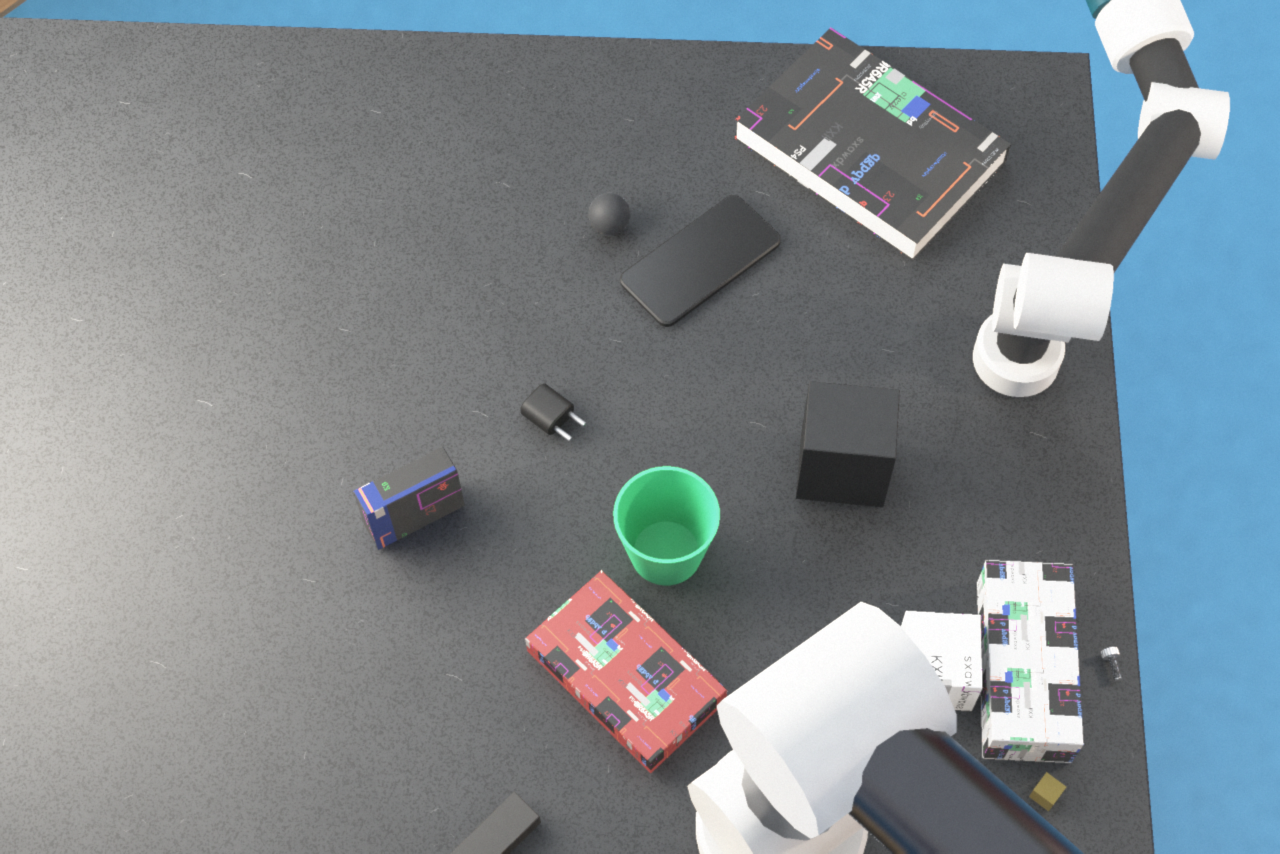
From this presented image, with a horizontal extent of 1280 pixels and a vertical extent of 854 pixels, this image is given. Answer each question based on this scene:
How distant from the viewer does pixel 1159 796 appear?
2173mm

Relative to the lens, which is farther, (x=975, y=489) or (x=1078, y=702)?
(x=975, y=489)

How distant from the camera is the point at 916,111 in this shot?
176.3cm

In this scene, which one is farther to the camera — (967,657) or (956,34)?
(956,34)

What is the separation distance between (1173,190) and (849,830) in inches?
58.31

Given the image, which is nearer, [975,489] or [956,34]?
[975,489]

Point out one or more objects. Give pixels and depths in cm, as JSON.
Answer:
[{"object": "box", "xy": [848, 444], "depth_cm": 152.3}]

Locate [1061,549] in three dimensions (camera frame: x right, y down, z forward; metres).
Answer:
(0.363, 0.106, 1.584)

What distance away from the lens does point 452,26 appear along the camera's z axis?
2715 mm

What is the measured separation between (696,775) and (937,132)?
2.178 ft

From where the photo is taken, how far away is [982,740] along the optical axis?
4.933 feet

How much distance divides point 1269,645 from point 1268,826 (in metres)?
0.228

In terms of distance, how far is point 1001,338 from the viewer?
5.321 feet

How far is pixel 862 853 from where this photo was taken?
143.2 cm

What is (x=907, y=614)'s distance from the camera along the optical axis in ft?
4.909

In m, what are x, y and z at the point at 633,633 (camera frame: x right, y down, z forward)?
(-0.005, 0.171, 1.519)

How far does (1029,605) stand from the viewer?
150.7 cm

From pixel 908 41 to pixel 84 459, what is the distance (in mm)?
1508
